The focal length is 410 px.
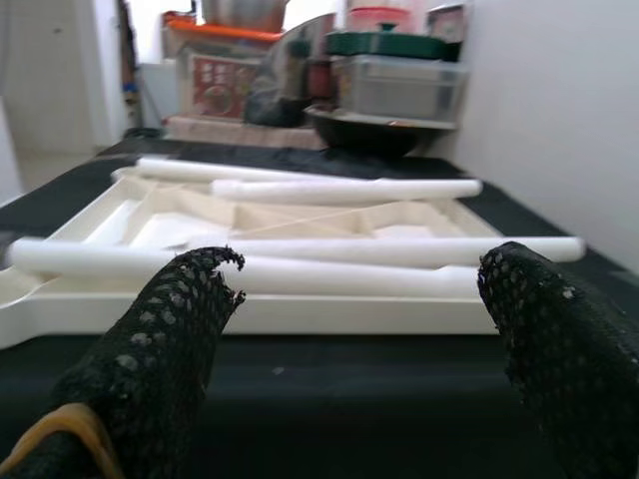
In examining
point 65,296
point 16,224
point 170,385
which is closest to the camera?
point 170,385

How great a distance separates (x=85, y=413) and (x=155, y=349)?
0.012 meters

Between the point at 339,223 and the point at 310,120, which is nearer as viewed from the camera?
the point at 339,223

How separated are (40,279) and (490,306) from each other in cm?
31.6

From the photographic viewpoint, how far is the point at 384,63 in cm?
92.4

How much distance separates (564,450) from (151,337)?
0.073 metres

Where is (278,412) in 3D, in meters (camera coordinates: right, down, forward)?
(-0.025, 0.108, 0.248)

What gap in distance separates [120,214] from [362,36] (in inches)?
27.95

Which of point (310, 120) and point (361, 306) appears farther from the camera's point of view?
point (310, 120)

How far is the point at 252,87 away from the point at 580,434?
53.12 inches

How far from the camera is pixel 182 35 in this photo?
1.231 m

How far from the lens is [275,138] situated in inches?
52.53

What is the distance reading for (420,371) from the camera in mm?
294

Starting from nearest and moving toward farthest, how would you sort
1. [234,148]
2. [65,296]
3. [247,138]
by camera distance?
[65,296]
[234,148]
[247,138]

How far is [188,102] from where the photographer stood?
130.9 centimetres

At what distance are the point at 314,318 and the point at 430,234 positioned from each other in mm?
321

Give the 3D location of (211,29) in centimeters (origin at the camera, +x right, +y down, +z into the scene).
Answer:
(-32.7, -63.2, 121.8)

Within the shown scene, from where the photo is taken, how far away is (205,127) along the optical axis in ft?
4.281

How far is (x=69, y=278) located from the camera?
0.296 m

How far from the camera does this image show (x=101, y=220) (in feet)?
1.518

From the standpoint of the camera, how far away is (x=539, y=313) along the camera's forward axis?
0.077 m

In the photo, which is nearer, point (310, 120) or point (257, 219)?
point (257, 219)

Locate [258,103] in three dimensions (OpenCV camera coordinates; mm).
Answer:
(-196, -432, 1296)
